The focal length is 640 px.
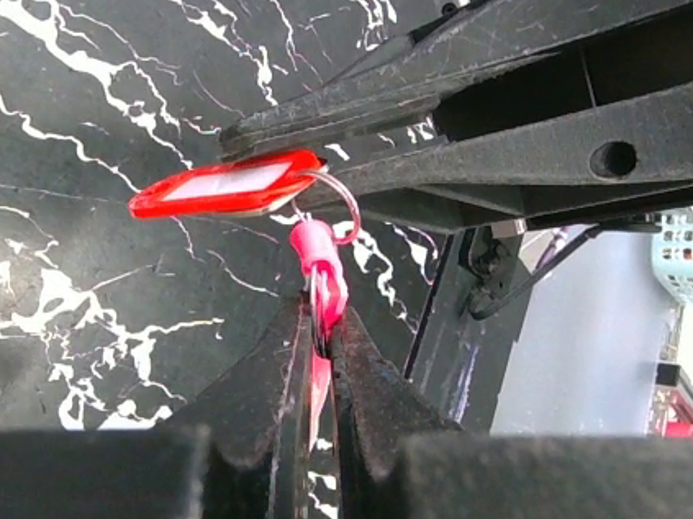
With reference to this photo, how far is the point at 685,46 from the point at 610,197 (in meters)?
0.038

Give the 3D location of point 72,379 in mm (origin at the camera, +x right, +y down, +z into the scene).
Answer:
(-116, 51, 272)

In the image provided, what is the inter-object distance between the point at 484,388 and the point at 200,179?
0.427 metres

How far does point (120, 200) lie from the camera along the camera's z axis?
28.6cm

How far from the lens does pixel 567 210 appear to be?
0.169 m

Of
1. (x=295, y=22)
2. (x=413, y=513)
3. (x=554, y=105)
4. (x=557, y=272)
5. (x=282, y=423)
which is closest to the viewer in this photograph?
(x=413, y=513)

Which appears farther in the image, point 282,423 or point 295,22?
point 295,22

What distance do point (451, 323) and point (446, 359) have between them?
0.027 meters

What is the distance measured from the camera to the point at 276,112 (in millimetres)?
134

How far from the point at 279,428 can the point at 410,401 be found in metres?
0.020

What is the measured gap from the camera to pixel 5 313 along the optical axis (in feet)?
0.822

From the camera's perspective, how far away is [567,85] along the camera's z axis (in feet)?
0.535

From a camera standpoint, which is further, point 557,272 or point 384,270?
point 557,272

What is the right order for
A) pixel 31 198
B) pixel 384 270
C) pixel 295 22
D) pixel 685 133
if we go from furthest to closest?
pixel 384 270
pixel 295 22
pixel 31 198
pixel 685 133

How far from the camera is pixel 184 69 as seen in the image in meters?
0.310

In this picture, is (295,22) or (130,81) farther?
(295,22)

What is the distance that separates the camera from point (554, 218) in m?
0.190

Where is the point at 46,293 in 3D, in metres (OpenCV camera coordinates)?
(-0.124, 0.014, 0.262)

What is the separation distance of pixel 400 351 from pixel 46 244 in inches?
9.84

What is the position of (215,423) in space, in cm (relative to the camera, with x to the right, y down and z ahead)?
(-1.6, 2.0, 7.8)

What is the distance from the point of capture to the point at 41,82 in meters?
0.259

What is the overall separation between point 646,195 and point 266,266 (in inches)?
8.72

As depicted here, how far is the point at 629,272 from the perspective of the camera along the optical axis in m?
0.778
